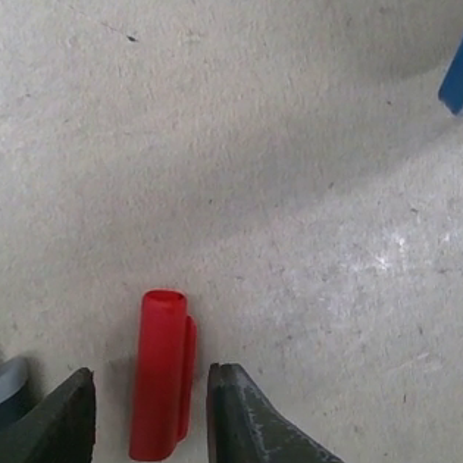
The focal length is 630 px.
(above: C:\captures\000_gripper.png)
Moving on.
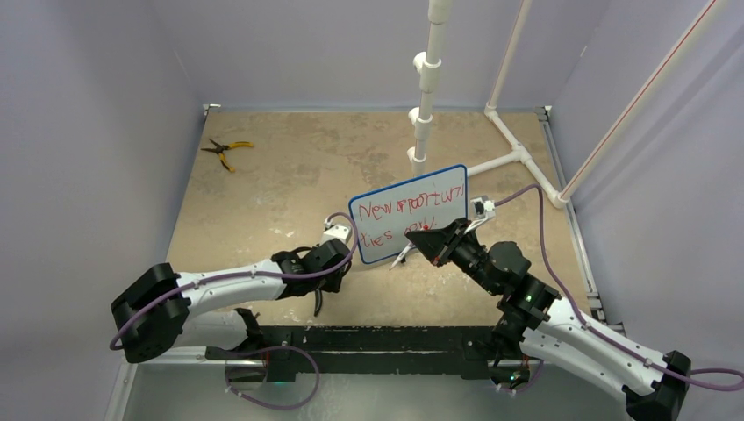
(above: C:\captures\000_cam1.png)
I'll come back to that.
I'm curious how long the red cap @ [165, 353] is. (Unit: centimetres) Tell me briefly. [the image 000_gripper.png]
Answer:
Roughly 4 cm at its longest.
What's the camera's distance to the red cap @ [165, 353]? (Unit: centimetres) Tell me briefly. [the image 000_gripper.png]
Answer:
Depth: 15 cm.
